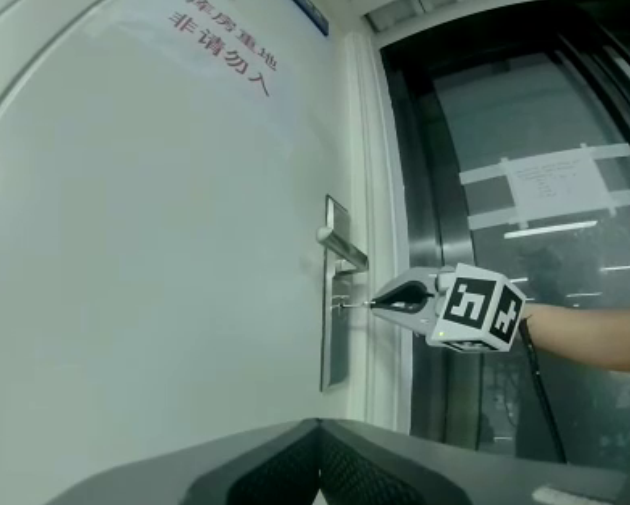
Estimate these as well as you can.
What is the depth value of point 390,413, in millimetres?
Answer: 388
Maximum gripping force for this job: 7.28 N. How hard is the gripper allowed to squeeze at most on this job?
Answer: The gripper may squeeze with at most 7.28 N.
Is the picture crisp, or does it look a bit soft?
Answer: A bit soft, with a greenish tint
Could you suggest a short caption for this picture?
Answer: Gripper holding a key at a door lock
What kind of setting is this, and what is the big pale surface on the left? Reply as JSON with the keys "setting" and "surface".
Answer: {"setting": "indoor doorway", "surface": "white door"}
